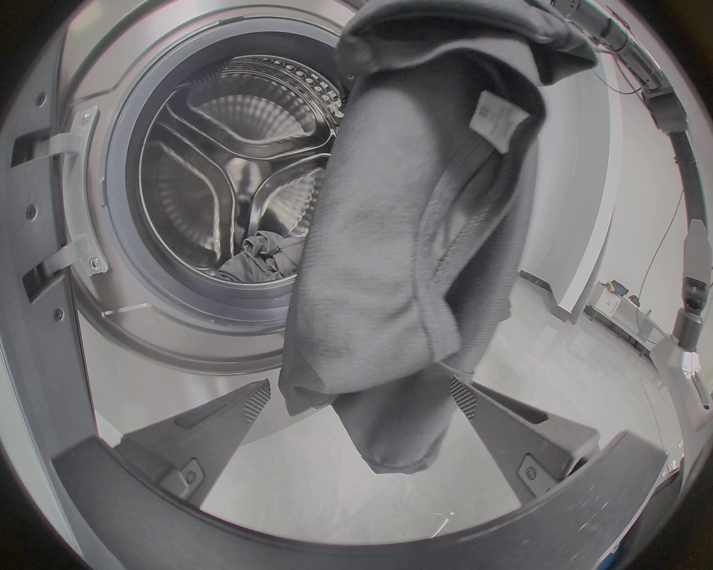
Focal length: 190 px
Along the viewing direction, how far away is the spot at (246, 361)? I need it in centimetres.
21.5
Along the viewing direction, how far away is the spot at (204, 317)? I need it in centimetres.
16.1
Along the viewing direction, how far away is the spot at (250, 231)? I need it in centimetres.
40.9
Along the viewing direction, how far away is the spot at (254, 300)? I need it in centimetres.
23.4
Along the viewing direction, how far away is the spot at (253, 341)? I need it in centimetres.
21.1
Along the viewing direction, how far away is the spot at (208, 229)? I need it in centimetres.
35.2
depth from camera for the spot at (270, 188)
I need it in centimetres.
38.9
